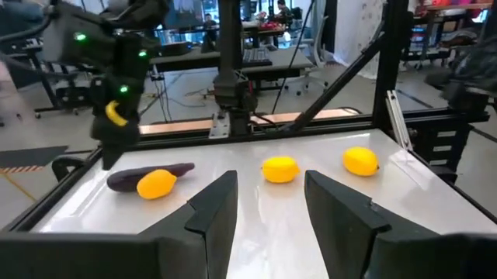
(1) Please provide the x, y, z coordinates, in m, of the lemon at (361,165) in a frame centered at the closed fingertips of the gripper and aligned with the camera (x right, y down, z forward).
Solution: (0.195, 0.024, 0.355)
